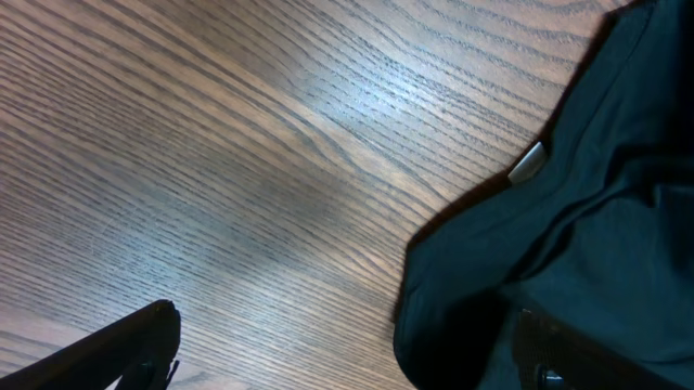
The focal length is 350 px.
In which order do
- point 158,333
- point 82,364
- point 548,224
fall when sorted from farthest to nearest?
1. point 548,224
2. point 158,333
3. point 82,364

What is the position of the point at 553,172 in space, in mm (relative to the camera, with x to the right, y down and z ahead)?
(118, -13, 201)

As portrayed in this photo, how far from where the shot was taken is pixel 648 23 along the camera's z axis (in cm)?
18.6

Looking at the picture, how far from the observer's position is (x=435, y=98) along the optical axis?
17.9 centimetres

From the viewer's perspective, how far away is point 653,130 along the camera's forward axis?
0.206m

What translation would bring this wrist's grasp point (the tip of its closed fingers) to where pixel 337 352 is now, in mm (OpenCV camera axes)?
(-6, 64, 123)

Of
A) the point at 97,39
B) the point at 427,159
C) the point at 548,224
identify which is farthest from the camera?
the point at 548,224

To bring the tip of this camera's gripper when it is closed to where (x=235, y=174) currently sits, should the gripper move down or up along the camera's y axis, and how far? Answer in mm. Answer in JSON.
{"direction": "up", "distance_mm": 44}

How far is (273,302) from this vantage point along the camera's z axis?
7.83 inches

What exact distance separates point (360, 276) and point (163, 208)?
0.111 meters

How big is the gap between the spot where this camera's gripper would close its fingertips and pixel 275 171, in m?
0.100

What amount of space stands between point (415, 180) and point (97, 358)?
0.156m

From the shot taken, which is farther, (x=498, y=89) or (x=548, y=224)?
(x=548, y=224)

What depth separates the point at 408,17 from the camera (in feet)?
0.542

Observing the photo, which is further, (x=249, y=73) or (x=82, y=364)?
(x=249, y=73)

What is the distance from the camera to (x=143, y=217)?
17.1 centimetres

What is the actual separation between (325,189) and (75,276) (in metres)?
0.132

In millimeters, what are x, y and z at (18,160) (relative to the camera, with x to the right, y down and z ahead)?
(-146, -16, 154)

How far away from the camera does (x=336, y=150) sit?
179mm

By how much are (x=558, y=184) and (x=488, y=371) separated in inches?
5.17

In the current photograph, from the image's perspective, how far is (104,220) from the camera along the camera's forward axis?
168 millimetres

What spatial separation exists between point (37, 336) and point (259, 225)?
0.127 metres

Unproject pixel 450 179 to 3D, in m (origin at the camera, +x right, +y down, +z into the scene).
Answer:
(0.056, -0.009, 0.195)

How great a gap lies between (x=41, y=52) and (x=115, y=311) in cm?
12.6

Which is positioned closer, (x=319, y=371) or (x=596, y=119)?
(x=596, y=119)

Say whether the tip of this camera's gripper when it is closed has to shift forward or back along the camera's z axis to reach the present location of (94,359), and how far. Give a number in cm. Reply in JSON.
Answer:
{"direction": "back", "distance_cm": 3.0}

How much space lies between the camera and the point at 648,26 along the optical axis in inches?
7.34
